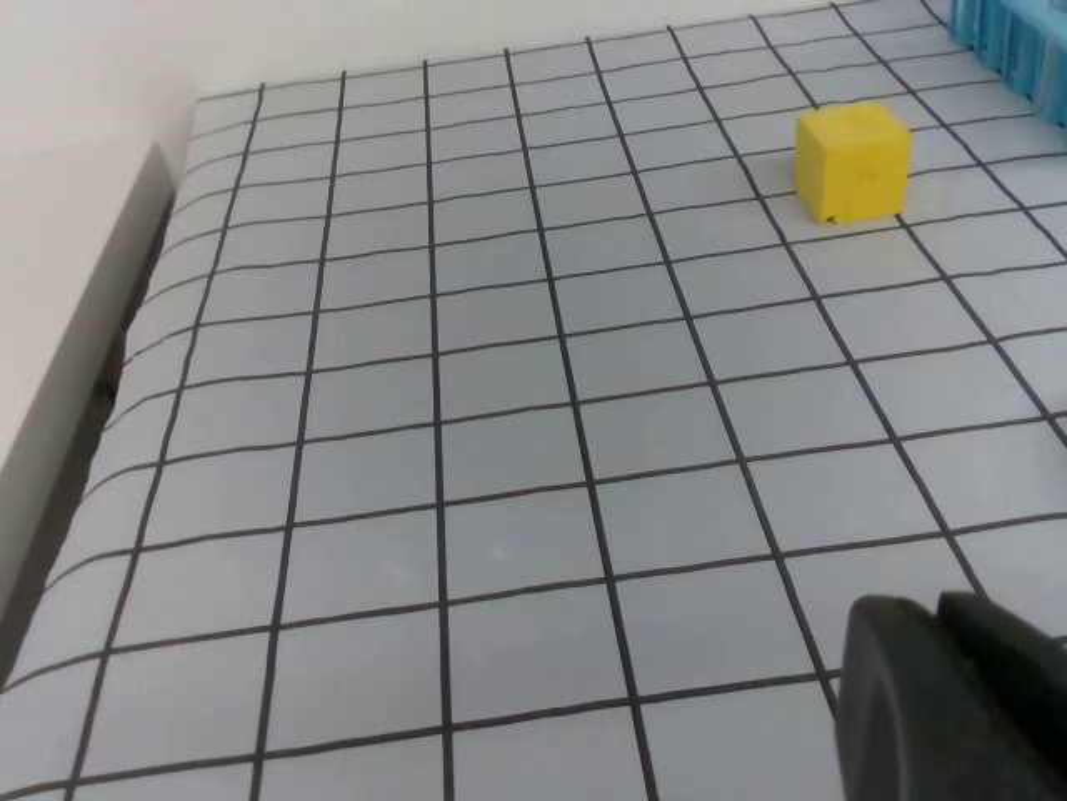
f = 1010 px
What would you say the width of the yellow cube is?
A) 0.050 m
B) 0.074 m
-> A
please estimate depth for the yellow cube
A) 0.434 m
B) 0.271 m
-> A
